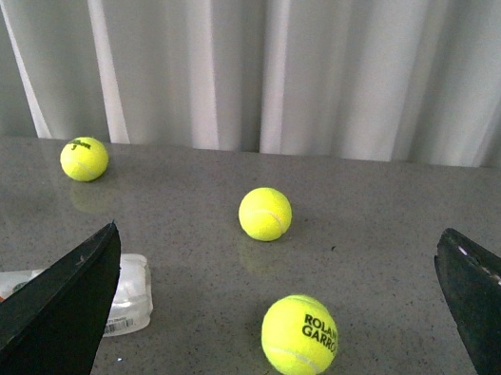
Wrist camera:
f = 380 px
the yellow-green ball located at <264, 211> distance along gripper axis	28 cm
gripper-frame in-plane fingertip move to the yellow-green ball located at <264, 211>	right by 2 cm, down by 22 cm
